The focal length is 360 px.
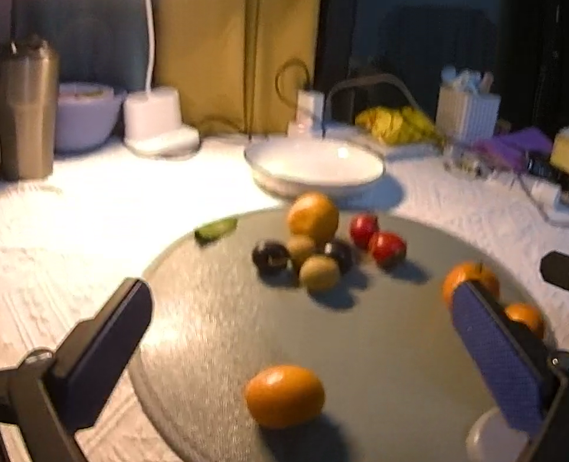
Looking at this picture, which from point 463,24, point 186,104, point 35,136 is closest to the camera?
point 35,136

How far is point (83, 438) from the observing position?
0.137m

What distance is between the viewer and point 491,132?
1.974 feet

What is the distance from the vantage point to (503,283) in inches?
10.78

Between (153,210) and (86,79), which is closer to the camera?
(153,210)

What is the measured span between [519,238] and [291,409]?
0.334 metres

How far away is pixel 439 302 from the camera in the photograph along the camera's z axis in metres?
0.254

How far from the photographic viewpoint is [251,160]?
0.446m

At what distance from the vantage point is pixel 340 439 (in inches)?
6.20

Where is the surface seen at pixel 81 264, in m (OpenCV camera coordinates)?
(-0.159, 0.031, 0.253)

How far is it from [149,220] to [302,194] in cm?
16.0

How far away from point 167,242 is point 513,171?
1.611 ft

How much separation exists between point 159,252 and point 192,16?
38.2cm

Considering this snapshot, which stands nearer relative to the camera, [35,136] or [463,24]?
[35,136]

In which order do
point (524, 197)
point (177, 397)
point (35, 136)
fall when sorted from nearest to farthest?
point (177, 397) → point (35, 136) → point (524, 197)

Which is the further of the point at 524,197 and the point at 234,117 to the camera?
the point at 234,117

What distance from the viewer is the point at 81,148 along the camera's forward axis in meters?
0.443

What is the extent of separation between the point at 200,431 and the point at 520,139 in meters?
0.695

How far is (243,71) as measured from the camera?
53.8 centimetres

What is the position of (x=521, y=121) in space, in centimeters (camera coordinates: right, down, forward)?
(80.6, -34.8, 99.1)

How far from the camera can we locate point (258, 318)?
0.232m

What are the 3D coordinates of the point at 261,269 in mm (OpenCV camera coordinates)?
(-17, 29, 267)

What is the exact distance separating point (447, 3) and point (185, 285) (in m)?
0.875
